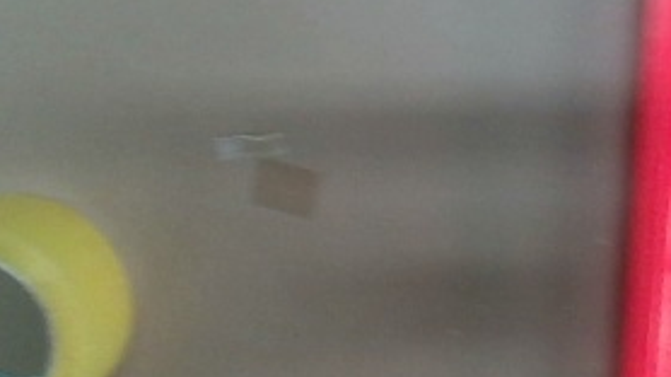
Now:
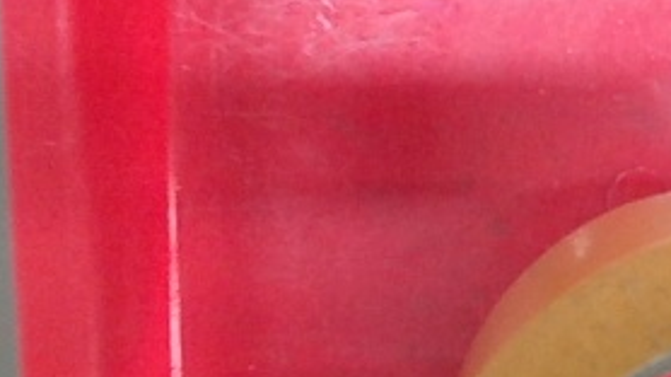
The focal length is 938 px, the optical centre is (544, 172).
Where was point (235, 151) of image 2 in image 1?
out of view
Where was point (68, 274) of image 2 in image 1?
[656, 243]
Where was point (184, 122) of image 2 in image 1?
out of view
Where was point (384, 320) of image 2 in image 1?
out of view
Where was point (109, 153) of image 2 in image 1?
[670, 189]
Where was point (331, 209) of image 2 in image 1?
out of view
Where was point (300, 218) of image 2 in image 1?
out of view
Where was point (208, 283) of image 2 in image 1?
out of view
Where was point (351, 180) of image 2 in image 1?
out of view
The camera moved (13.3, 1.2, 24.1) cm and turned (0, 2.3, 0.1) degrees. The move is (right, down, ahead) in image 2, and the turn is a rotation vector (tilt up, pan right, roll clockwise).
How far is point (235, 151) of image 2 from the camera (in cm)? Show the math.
Same point in image 1: out of view, so can't triangulate
Depth by eye ~ 21.6 cm
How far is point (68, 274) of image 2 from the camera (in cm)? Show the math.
Same point in image 1: (656, 243)
Lens distortion: small
Without the rotation = (656, 243) rotated by (0, -2.3, -0.1) degrees = (618, 243)
Parallax in x = 618 - 68 = 550 px
Pixels from centre = 618 - 544 = 74 px
Depth = (focal length * move right - pixels from centre * move ahead) / parallax = (938 * 13.3 - 74 * 24.1) / 550 = (12475.4 - 1783.4) / 550 = 10692 / 550 = 19.4 cm
